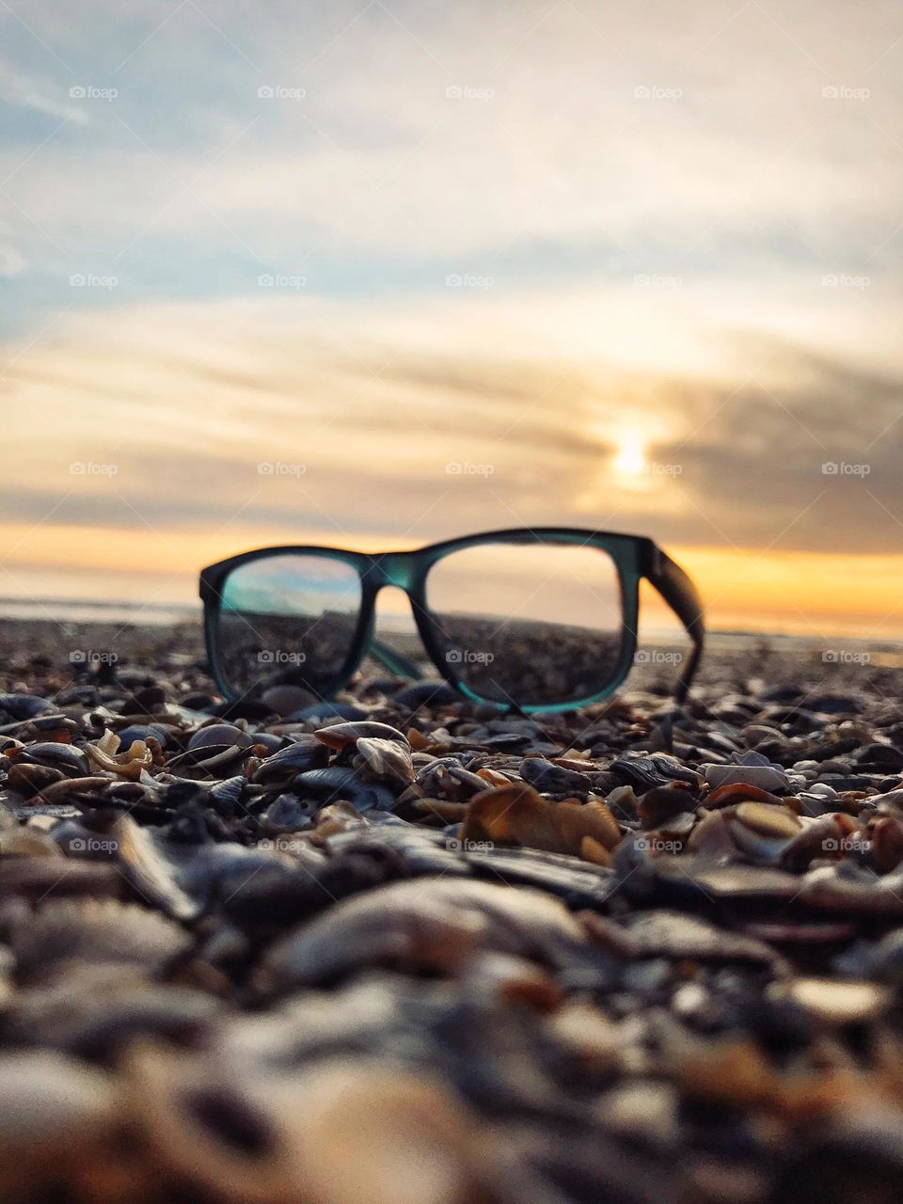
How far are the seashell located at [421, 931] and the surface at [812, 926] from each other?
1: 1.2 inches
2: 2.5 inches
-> 2: 2.5 inches
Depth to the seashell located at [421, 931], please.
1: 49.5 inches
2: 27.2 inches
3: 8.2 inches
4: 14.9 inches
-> 3: 8.2 inches
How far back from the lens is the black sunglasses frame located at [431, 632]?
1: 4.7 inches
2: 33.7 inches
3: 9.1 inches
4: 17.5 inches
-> 4: 17.5 inches
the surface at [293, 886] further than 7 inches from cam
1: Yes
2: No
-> 1: Yes
